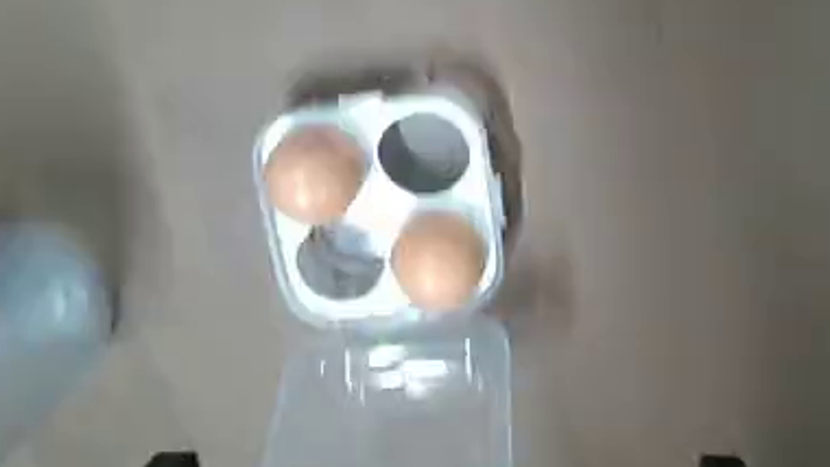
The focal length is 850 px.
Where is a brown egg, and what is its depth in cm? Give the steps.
Pixel: (440, 247)
Opposite edges: (439, 212), (439, 310)
Span in the image = 310 - 212 = 98 px
True span ≈ 4.4 cm
Depth = focal length * true span / span in the image = 850 * 4.4 / 98 = 38.2 cm
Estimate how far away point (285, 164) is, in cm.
35.1
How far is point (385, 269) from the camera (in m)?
0.393
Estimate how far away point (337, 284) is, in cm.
40.5
